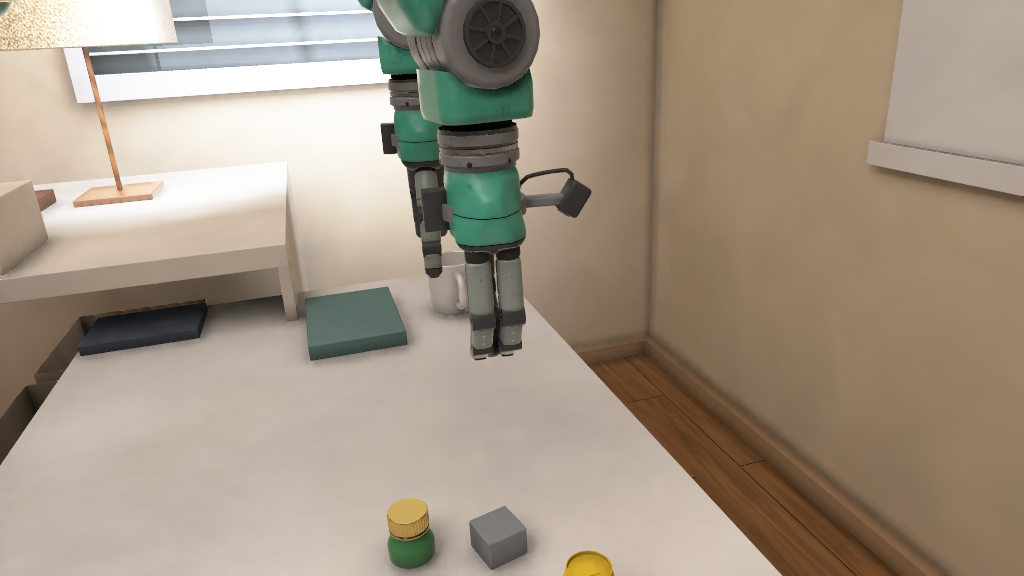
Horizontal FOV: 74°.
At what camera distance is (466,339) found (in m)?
1.096

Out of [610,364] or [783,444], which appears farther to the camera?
[610,364]

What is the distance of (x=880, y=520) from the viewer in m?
1.656

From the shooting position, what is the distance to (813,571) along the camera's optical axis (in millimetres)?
1593

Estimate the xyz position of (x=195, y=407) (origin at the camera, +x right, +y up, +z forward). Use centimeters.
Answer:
(-42.9, -16.2, 93.1)

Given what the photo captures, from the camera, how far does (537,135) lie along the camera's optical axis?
2.317m

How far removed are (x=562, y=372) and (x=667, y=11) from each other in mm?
1686

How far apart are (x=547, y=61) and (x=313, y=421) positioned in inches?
66.28

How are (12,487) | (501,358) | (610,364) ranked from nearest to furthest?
(12,487)
(501,358)
(610,364)

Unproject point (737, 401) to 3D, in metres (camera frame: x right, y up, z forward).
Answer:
(0.717, -0.361, 2.181)

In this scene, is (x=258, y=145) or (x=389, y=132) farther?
(x=258, y=145)

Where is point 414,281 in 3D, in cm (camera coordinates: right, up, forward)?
(-19.4, 1.3, 136.7)

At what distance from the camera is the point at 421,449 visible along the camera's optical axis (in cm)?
81.0

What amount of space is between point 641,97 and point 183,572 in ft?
6.938

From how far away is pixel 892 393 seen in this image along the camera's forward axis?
156.1 centimetres

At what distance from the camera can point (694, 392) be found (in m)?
2.357

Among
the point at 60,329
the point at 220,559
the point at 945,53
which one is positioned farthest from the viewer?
the point at 60,329

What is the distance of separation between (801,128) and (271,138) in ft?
4.911

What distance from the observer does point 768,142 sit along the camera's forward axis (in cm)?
185.0

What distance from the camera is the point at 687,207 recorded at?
2.300 meters

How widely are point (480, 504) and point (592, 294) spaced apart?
1.910 m

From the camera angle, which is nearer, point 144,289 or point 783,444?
point 783,444

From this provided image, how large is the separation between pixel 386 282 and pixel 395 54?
0.753 meters
